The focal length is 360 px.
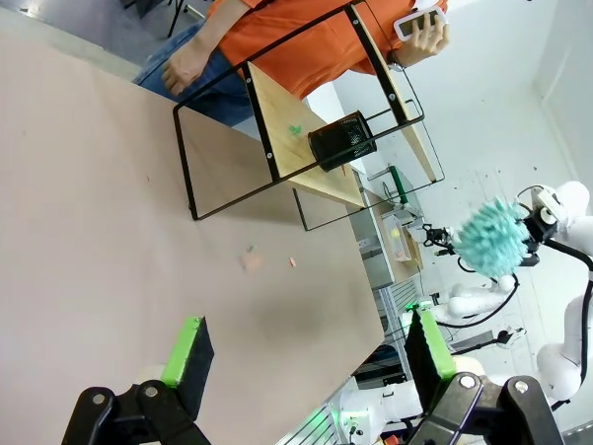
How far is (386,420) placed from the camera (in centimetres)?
94.0

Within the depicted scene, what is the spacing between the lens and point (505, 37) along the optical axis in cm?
216.3

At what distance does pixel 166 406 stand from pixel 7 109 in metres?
0.392

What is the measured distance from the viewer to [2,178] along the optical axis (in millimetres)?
273

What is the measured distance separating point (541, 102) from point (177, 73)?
369.0 cm

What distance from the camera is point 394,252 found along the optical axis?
2.115 metres

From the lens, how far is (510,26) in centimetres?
203.5

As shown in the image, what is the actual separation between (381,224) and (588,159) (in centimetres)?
219.8

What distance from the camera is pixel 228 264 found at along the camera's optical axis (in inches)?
22.36

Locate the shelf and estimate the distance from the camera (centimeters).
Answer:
[306,128], 63.6 centimeters

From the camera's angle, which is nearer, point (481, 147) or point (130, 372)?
point (130, 372)

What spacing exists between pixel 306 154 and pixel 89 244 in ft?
1.186

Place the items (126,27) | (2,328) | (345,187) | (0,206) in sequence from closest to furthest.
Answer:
1. (2,328)
2. (0,206)
3. (345,187)
4. (126,27)

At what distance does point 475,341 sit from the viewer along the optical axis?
2.311m

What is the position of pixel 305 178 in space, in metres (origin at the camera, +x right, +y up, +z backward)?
(0.014, 0.068, -0.547)

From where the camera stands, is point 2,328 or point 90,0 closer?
point 2,328

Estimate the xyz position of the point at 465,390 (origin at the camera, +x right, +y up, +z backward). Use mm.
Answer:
(46, -46, -83)

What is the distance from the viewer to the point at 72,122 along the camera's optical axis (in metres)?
0.374

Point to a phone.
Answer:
(419, 22)
